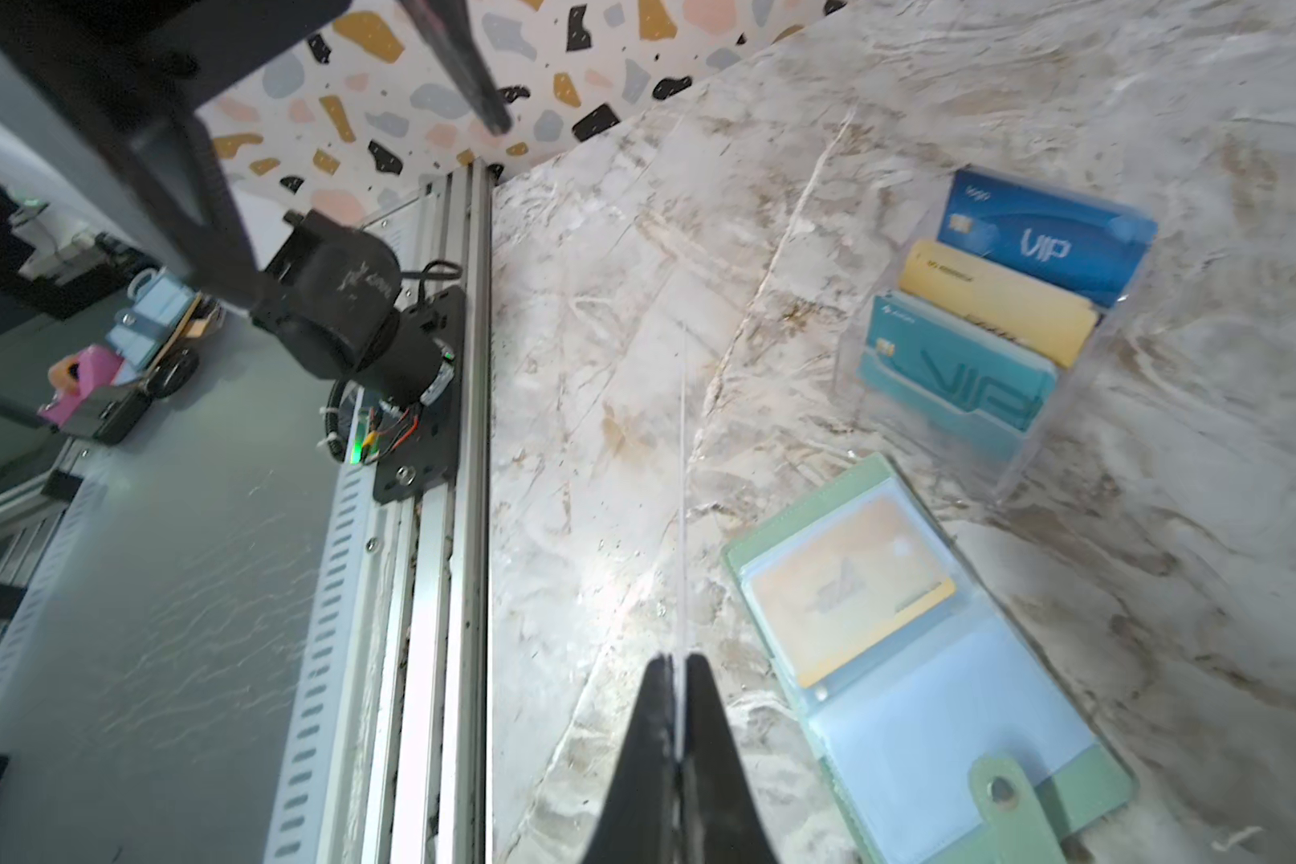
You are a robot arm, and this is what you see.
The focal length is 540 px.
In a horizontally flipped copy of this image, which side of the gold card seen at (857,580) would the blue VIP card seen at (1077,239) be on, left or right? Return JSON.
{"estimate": "left"}

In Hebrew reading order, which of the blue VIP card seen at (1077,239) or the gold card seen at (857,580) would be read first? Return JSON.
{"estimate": "the blue VIP card"}

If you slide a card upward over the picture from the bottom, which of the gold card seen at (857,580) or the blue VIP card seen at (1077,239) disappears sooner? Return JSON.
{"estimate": "the gold card"}

